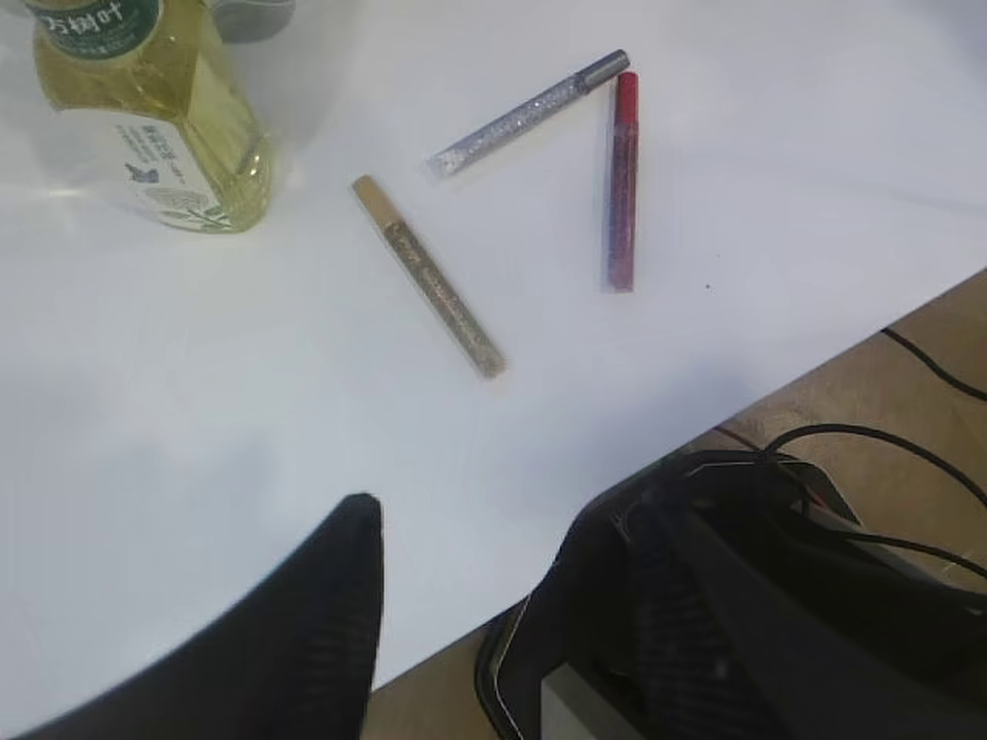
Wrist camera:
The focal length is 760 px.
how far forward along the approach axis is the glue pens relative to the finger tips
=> 29.0 centimeters
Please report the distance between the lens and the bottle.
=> 28.7 centimeters
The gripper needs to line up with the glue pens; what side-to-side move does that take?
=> 4.0 centimeters to the left
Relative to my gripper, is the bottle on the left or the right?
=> left
